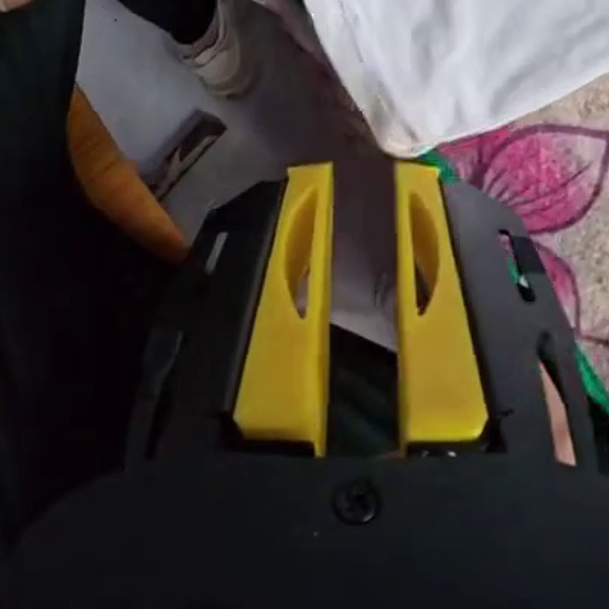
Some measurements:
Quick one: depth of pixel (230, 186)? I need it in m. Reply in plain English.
Roughly 0.71m from the viewpoint.
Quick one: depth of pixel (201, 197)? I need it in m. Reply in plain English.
Roughly 0.74m from the viewpoint.
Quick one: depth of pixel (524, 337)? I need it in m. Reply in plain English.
Roughly 0.07m from the viewpoint.
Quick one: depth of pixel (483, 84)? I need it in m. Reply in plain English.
Roughly 0.14m from the viewpoint.
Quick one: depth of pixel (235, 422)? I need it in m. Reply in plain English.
Roughly 0.07m from the viewpoint.
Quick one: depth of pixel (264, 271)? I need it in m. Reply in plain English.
Roughly 0.09m from the viewpoint.
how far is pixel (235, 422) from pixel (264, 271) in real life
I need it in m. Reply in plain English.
The distance is about 0.03m.
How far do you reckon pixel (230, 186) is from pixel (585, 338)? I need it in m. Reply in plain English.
Just about 0.63m.
